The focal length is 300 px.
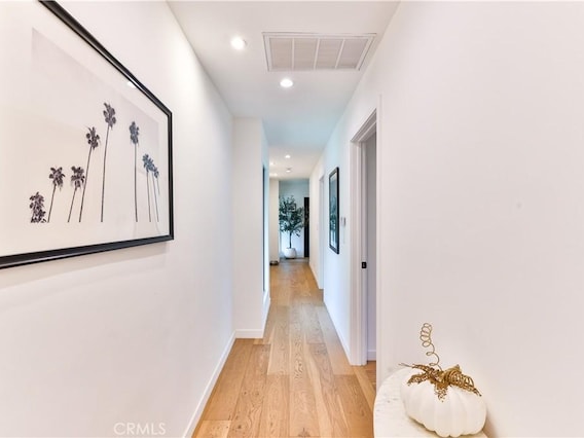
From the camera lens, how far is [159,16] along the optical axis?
4.77ft

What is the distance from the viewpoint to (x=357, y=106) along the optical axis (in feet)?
8.16

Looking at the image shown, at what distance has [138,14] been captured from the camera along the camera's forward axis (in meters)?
1.26

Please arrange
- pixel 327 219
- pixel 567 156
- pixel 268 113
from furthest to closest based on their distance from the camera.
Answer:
pixel 327 219
pixel 268 113
pixel 567 156

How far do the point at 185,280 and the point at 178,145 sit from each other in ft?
2.57

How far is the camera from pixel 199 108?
210cm

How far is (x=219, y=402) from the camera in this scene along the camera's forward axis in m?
2.18

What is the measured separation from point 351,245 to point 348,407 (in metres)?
1.28

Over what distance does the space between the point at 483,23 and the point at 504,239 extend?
618 mm

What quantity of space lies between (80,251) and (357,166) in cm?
228

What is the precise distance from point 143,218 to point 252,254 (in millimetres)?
2157

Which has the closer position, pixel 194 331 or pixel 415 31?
pixel 415 31

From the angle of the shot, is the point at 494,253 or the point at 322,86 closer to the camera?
the point at 494,253

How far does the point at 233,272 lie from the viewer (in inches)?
131

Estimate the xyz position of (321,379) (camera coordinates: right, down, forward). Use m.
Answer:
(0.24, 1.32, 2.46)

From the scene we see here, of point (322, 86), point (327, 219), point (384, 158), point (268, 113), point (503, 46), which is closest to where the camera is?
point (503, 46)

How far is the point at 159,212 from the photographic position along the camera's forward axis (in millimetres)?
1406

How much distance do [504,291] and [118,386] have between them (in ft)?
4.26

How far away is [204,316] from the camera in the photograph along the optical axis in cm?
217

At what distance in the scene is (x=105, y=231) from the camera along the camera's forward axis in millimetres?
993

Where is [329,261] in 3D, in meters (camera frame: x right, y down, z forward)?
(0.53, 0.60, 4.24)

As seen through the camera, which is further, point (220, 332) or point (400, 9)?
point (220, 332)

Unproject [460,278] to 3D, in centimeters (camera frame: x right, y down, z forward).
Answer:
(55, 20, 99)
